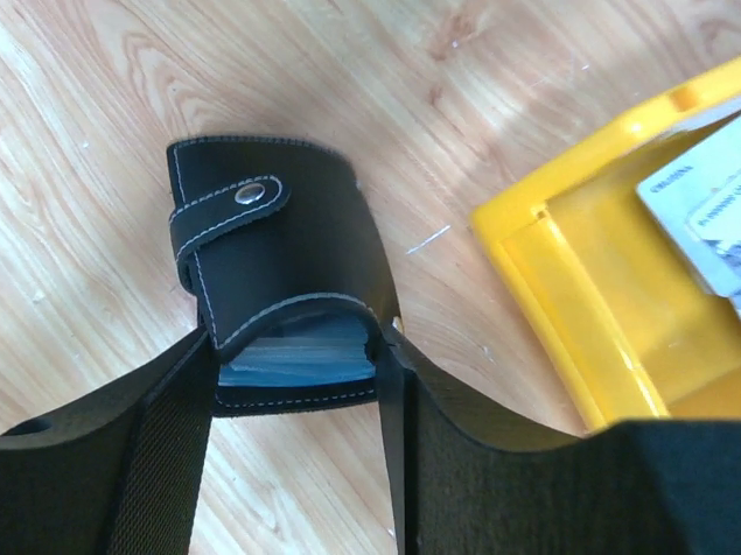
Question: What left-right shift would put the TCP in line with the yellow tray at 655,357 (cm)? Spell it out.
Answer: Fifteen centimetres to the right

Question: You're trying to reach the small metal snap at 249,194. Move left or right?
Answer: Left

Question: How much approach distance remains between the fingertips and the yellow tray (cm)? Spell it out.
Answer: Three centimetres

